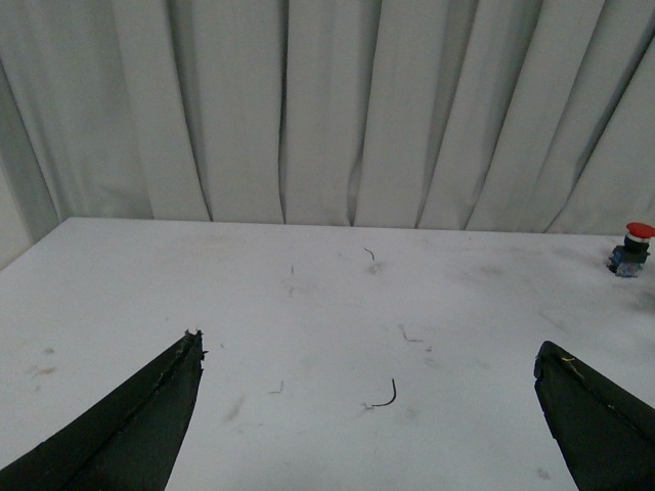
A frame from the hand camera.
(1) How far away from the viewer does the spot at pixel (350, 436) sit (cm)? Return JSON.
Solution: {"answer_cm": 36.0}
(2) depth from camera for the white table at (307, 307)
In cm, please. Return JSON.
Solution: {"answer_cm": 51.2}
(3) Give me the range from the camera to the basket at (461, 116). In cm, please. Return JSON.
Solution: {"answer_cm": null}
